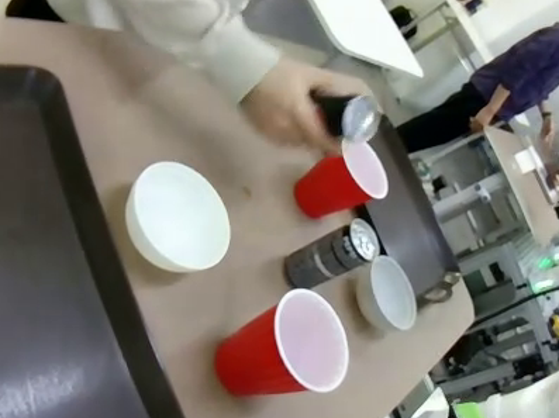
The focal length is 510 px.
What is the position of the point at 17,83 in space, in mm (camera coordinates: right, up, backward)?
(-263, 129, -459)

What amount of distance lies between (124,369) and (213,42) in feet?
1.149

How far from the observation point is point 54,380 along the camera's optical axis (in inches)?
14.95

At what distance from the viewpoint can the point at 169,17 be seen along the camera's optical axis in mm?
516

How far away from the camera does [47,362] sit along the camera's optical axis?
0.381 metres

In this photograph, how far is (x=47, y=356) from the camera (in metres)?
0.385

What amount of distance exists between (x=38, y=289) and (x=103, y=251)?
0.075 m

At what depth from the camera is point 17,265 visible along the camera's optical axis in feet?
1.303

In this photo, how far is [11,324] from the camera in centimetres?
36.8

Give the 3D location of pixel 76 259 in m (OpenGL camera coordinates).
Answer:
(-0.190, -0.046, -0.453)

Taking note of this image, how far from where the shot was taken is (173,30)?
0.526m

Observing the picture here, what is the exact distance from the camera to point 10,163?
0.432m

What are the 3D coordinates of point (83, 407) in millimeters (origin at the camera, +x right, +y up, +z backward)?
(-167, -168, -391)

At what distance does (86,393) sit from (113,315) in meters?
0.080

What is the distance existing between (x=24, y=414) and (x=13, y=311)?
0.279ft

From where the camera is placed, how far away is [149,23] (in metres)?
0.525
